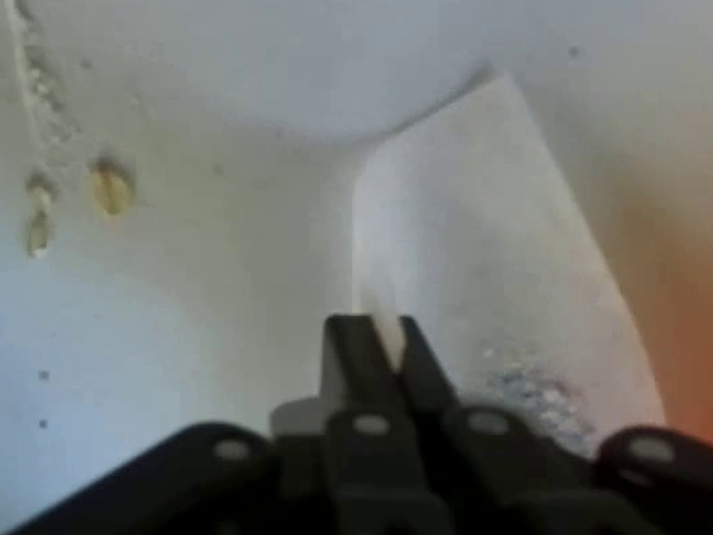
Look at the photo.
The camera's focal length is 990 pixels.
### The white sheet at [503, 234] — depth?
The camera is 19.5 cm from the white sheet at [503, 234].

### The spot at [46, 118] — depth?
The camera is 17.4 cm from the spot at [46, 118].

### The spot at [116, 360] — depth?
The camera is 18.7 cm from the spot at [116, 360].

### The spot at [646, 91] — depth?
The camera is 19.4 cm from the spot at [646, 91].

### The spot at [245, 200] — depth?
The camera is 18.4 cm from the spot at [245, 200].

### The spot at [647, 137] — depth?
The camera is 19.6 cm from the spot at [647, 137].

